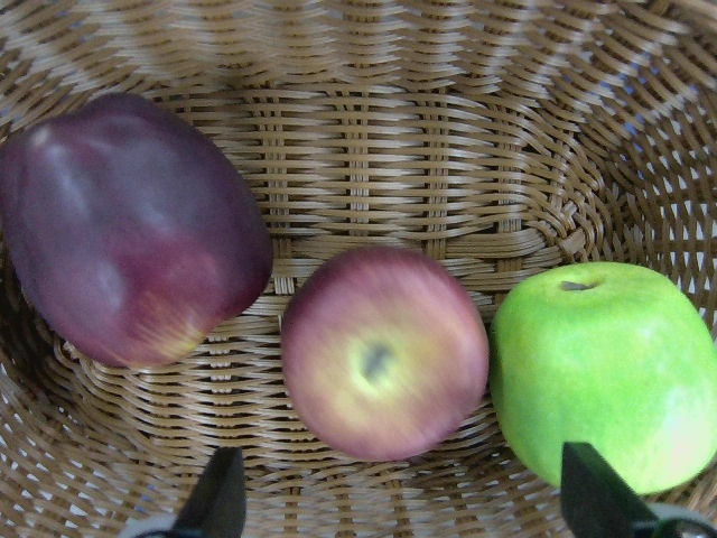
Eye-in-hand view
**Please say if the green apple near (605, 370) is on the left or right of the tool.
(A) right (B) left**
(A)

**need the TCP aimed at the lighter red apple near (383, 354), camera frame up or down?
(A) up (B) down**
(A)

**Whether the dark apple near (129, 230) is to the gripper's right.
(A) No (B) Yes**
(A)

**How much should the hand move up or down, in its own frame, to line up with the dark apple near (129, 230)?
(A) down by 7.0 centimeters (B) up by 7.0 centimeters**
(B)

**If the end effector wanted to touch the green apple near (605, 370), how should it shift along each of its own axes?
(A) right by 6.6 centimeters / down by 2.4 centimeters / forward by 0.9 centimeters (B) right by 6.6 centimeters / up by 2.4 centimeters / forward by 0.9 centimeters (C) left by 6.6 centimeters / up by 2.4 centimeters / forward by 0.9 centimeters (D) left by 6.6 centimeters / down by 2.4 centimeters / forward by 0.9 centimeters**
(B)

